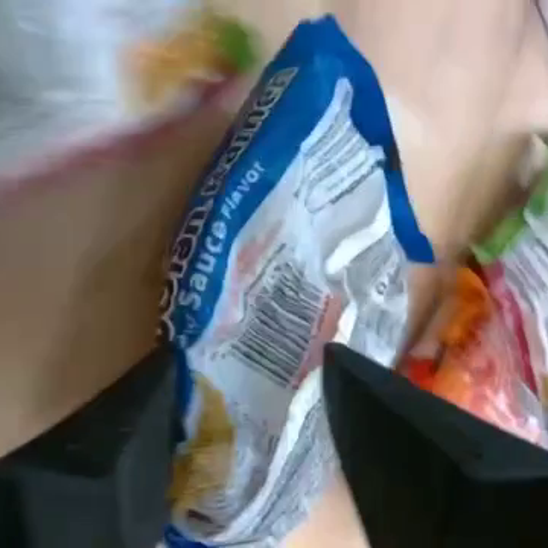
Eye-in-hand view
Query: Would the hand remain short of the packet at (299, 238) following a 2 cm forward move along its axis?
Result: No
